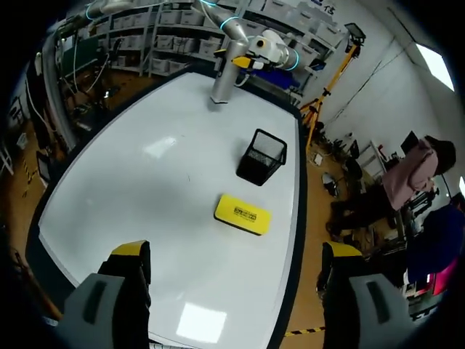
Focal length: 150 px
**What's the real length of the yellow eraser near (235, 212), longest dimension (cm)? Leave out the unit.**
11.2

**Checking: how far is the yellow eraser near (235, 212) from my camera right now (cm)? Leave out the unit.**
28.8

